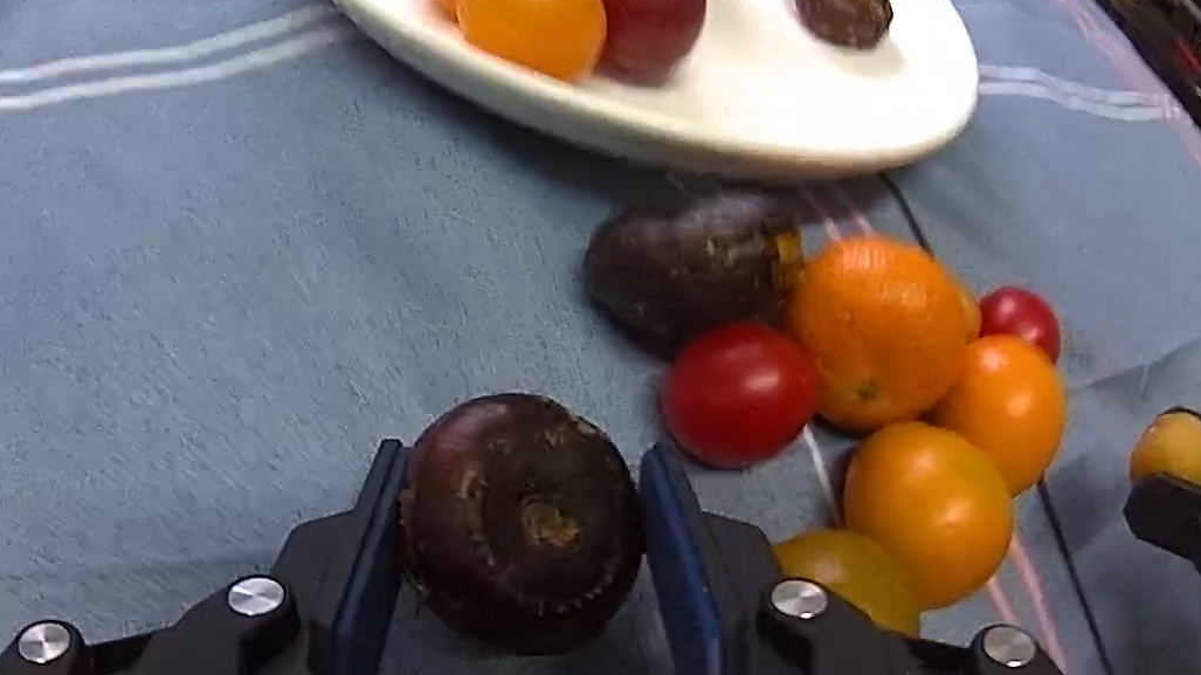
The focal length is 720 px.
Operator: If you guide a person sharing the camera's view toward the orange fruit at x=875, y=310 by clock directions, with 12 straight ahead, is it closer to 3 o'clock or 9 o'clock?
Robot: 3 o'clock
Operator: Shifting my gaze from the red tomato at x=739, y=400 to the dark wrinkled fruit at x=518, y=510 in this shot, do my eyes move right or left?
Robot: left
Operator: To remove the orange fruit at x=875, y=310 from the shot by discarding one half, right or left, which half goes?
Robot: right
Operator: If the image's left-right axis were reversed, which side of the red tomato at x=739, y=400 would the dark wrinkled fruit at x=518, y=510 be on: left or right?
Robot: right
